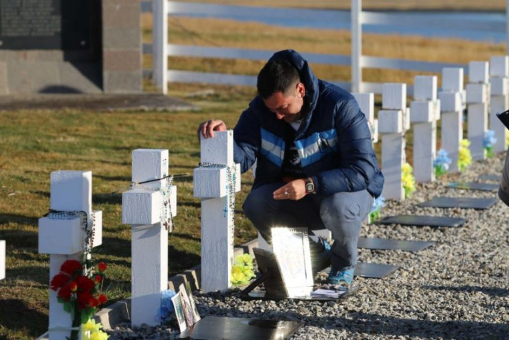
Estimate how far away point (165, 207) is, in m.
6.867
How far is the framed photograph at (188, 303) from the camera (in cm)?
695.4
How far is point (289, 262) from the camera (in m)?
7.932
